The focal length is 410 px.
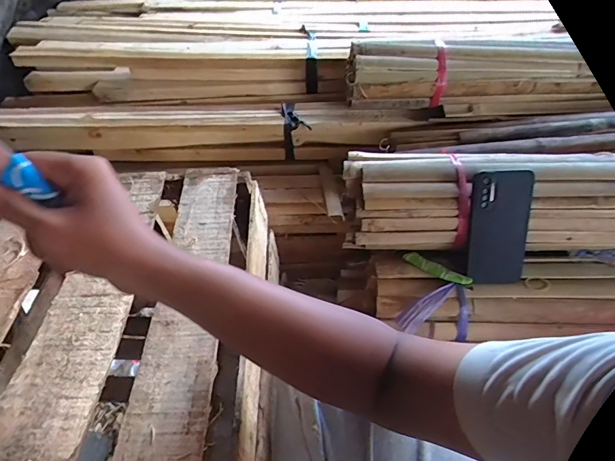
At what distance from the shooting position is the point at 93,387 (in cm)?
39.2

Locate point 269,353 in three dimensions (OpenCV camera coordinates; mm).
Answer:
(-34, 108, 354)

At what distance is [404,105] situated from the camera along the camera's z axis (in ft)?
2.733

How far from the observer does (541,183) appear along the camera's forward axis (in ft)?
1.852

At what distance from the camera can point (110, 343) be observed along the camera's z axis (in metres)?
0.429

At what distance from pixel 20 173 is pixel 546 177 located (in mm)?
607

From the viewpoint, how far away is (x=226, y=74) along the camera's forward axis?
957 mm

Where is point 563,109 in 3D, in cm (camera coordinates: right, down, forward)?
(49.9, -23.5, 79.0)

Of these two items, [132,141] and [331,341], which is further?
[132,141]

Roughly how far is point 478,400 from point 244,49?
0.893 m

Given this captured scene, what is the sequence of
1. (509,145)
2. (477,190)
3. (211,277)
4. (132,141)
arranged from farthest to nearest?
(132,141)
(509,145)
(477,190)
(211,277)

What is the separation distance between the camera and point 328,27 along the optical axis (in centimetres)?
125.9

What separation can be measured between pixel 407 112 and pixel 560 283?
0.448 m

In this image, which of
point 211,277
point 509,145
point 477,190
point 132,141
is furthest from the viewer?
point 132,141

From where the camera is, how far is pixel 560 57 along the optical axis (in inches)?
31.08

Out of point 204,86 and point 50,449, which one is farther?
point 204,86

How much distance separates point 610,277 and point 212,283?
57.3 centimetres

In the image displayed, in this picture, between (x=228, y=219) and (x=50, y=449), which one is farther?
(x=228, y=219)

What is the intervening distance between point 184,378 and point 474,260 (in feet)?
1.408

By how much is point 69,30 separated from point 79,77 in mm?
331

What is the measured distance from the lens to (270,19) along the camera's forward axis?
1301 millimetres

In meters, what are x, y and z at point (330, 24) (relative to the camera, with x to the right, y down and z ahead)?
(0.071, -0.642, 1.266)

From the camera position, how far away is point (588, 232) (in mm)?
570
